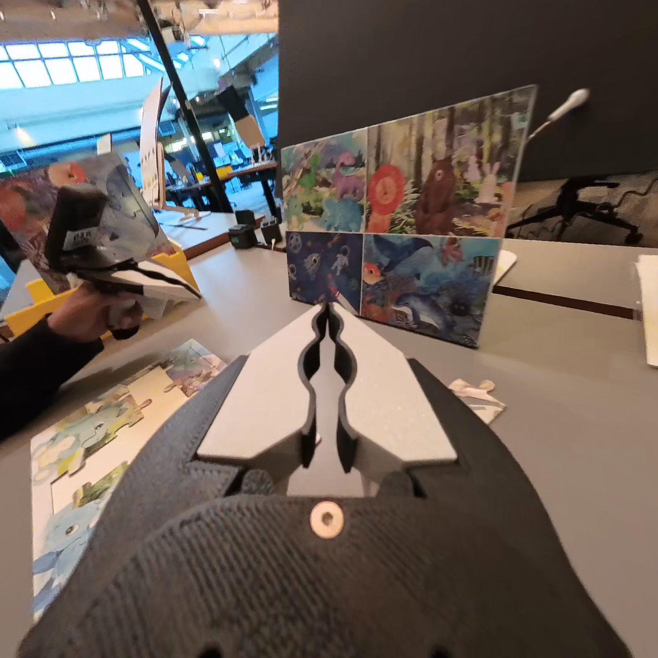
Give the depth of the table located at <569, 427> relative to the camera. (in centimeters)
~21cm.
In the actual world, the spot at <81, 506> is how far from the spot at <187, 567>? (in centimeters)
~31cm.
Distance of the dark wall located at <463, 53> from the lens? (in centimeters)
~26cm.
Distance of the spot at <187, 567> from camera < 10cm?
Yes.
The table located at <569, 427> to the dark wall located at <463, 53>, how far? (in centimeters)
~34cm.
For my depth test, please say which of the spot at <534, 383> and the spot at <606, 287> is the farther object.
The spot at <606, 287>.
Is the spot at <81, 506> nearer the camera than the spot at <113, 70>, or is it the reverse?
The spot at <81, 506>.
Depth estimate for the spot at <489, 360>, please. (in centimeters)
~28cm.
